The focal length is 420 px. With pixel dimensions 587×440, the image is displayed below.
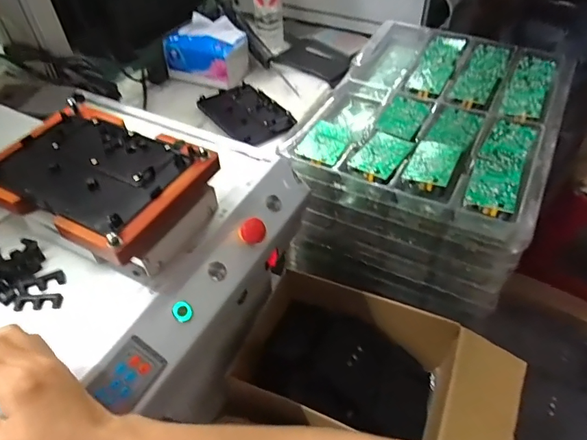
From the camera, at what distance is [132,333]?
0.383 meters

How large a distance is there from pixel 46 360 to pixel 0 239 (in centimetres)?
23.7

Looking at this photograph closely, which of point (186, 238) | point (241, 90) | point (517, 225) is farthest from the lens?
point (241, 90)

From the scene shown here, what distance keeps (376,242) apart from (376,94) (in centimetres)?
26.4

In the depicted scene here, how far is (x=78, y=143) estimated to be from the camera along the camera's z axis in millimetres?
478

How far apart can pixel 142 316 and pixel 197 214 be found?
126 millimetres

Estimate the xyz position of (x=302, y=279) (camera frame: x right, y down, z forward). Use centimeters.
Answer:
(1.5, 10.9, 74.1)

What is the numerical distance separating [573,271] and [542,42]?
888 millimetres

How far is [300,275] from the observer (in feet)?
2.426

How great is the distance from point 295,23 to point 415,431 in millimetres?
892

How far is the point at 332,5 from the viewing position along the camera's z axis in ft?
3.240

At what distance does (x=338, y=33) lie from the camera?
99.7 centimetres

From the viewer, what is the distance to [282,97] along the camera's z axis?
911 mm

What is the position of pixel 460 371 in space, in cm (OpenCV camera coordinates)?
(24.7, 22.6, 60.9)

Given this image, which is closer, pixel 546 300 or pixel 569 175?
pixel 546 300

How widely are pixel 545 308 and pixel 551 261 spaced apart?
2.011ft

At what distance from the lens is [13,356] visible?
27.8cm

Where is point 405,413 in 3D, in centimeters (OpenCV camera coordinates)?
(17.8, 30.9, 64.3)

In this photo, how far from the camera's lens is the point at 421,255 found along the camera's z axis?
62.6 centimetres

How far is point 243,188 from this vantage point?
51.7 centimetres

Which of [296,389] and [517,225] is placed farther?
[296,389]

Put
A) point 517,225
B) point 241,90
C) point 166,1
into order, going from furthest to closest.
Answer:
1. point 166,1
2. point 241,90
3. point 517,225
